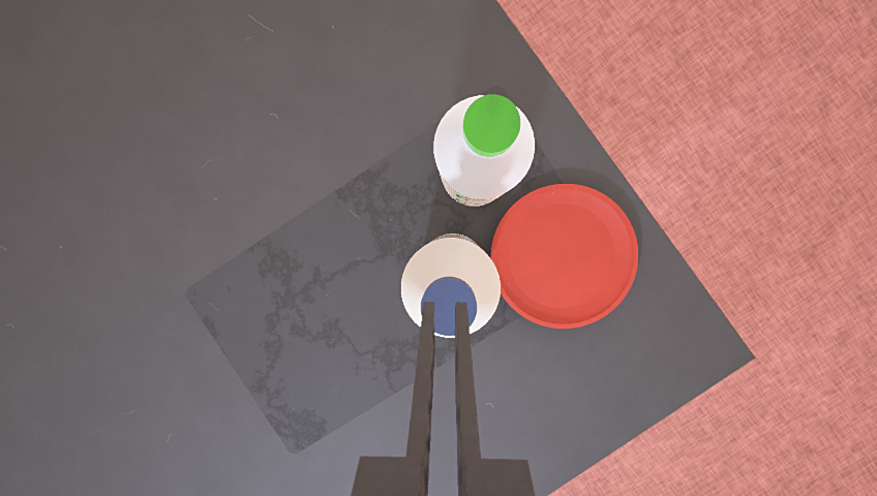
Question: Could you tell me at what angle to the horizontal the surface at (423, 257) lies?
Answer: 63 deg

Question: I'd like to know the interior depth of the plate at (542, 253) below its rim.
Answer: 0.8 centimetres

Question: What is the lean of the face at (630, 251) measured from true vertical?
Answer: 56 deg

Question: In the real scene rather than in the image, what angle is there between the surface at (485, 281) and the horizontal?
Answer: 63 deg

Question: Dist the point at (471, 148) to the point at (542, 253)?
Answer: 21.7 centimetres

